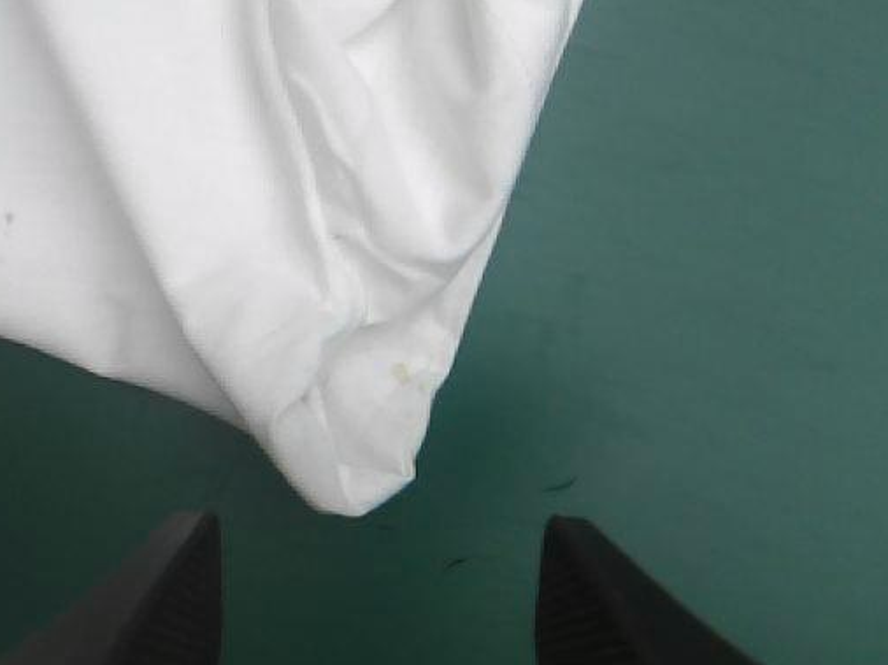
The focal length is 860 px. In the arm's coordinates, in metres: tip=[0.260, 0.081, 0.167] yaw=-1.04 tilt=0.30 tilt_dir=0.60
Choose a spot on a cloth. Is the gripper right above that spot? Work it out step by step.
Cloth: pixel (216, 186)
Going straight down, the gripper lands at: (383, 473)
Offset right in the image: about -0.040 m
Offset up in the image: about 0.064 m
Image right, in the arm's axes = (cos(yaw), sin(yaw)) = (cos(-1.04), sin(-1.04)) = (0.506, -0.862)
Image up, in the arm's axes = (-sin(yaw), cos(yaw)) = (0.862, 0.506)
Move = offset right * image right + offset up * image up = -0.040 * (0.506, -0.862) + 0.064 * (0.862, 0.506) = (0.035, 0.067) m
Goal = tip + move = (0.260, 0.081) + (0.035, 0.067) = (0.295, 0.148) m
Length of the move = sqrt(0.035^2 + 0.067^2) = 0.076 m
Lined up (within 0.02 m)? 0.076 >= 0.02, so no
